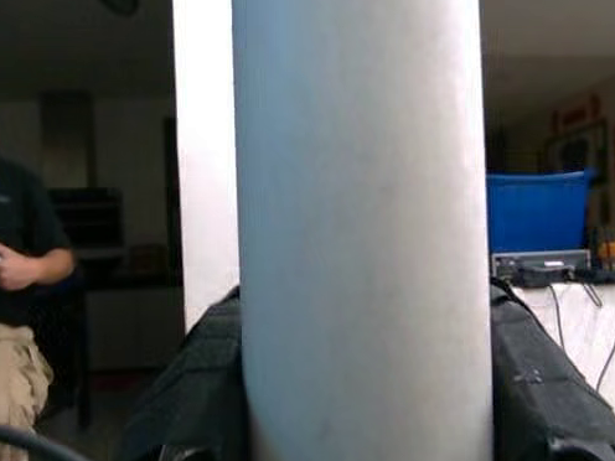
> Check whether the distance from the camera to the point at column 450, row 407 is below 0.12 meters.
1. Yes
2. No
1. Yes
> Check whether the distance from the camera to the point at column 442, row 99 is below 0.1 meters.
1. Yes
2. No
1. Yes
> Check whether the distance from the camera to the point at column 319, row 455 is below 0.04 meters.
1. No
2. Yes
1. No
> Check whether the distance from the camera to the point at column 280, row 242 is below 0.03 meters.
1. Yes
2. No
2. No
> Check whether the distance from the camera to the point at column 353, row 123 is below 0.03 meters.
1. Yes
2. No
2. No
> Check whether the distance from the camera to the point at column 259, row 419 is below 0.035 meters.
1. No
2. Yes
1. No
